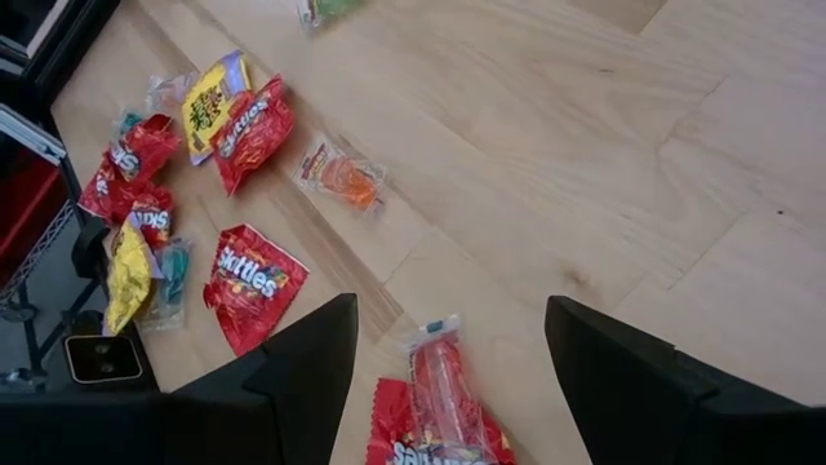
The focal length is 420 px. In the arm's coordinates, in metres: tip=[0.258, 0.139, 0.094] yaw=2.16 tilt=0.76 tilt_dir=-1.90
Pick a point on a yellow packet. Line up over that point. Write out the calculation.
Yellow packet: pixel (222, 83)
Where the gripper would land: (545, 317)
Offset right in the image ≈ -0.247 m
Offset up in the image ≈ 0.194 m
Image right, in the arm's axes = (cos(yaw), sin(yaw)) = (cos(2.16), sin(2.16)) = (-0.556, 0.831)
Image up, in the arm's axes = (-sin(yaw), cos(yaw)) = (-0.831, -0.556)
Move = offset right × image right + offset up × image up = -0.247 × (-0.556, 0.831) + 0.194 × (-0.831, -0.556) = (-0.024, -0.313) m
New position = tip + move = (0.258, 0.139) + (-0.024, -0.313) = (0.234, -0.174) m
Distance to move = √((-0.024)² + (-0.313)²) = 0.314 m
Lined up before the move (within 0.02 m)? 0.314 ≥ 0.02, so no
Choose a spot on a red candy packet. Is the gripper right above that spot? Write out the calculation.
Red candy packet: pixel (260, 275)
Where the gripper would land: (545, 317)
Offset right in the image ≈ -0.179 m
Offset up in the image ≈ 0.029 m
Image right, in the arm's axes = (cos(yaw), sin(yaw)) = (cos(2.16), sin(2.16)) = (-0.556, 0.831)
Image up, in the arm's axes = (-sin(yaw), cos(yaw)) = (-0.831, -0.556)
Move = offset right × image right + offset up × image up = -0.179 × (-0.556, 0.831) + 0.029 × (-0.831, -0.556) = (0.075, -0.165) m
New position = tip + move = (0.258, 0.139) + (0.075, -0.165) = (0.333, -0.026) m
Distance to move = √(0.075² + (-0.165)²) = 0.181 m
Lined up (within 0.02 m)? 0.181 ≥ 0.02, so no
